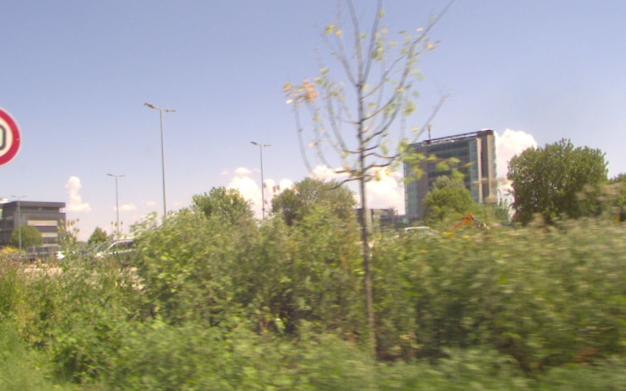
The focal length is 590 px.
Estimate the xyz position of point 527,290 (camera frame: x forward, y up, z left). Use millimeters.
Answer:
(4777, -726, -1698)

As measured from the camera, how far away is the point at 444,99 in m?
6.71

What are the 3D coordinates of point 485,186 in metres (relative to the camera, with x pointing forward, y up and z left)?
(5.34, 0.07, -1.51)

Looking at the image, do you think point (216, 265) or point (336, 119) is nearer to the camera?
point (336, 119)

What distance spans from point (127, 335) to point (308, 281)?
232 cm

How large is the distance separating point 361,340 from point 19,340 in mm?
4332

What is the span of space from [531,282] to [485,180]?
952 millimetres

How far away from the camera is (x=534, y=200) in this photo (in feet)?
153

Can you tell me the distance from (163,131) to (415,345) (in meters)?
36.5

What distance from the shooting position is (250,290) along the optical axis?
7.24m

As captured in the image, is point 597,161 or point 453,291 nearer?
point 453,291

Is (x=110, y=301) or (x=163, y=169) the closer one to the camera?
(x=110, y=301)

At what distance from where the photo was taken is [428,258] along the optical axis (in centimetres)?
661

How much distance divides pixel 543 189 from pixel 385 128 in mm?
42911

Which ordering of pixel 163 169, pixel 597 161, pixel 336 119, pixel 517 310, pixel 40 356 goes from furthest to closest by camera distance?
1. pixel 597 161
2. pixel 163 169
3. pixel 40 356
4. pixel 336 119
5. pixel 517 310

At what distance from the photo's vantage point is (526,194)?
4647 centimetres

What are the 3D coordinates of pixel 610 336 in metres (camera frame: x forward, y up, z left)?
(4.75, -1.07, -2.34)

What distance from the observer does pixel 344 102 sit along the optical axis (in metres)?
6.83

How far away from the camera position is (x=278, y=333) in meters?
6.88

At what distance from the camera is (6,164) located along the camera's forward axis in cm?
557

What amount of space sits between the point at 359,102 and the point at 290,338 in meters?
2.82

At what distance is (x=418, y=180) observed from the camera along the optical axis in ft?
24.8

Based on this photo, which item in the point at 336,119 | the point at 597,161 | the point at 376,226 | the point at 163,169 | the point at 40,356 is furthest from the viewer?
the point at 597,161
